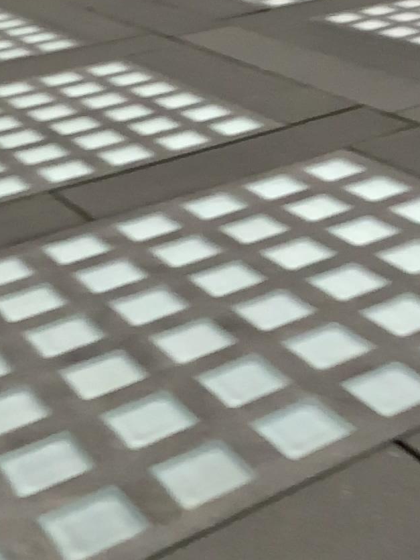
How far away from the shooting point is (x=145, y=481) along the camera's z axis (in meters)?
2.44

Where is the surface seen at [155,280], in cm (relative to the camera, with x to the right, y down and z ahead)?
(-17, 0, 336)

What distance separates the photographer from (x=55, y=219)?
389 centimetres

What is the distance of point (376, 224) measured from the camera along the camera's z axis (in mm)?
3588

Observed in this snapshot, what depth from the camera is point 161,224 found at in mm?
3745

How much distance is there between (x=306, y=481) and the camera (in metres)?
2.39

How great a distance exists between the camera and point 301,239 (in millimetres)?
3538

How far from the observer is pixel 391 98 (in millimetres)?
4867

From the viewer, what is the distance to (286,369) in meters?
2.82

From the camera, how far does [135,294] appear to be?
3277mm
